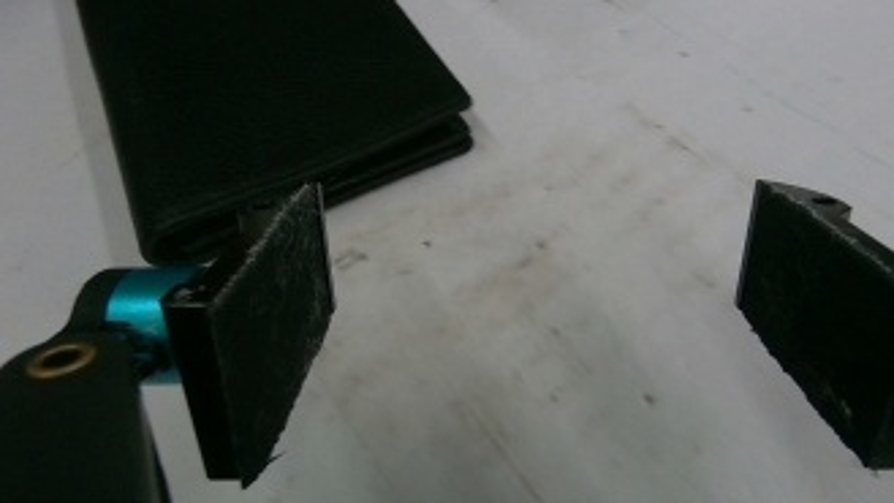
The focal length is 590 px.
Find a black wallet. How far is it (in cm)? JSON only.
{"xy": [278, 85], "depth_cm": 16.7}
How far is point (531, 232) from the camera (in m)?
0.16
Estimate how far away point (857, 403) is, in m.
0.08
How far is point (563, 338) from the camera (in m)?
0.14
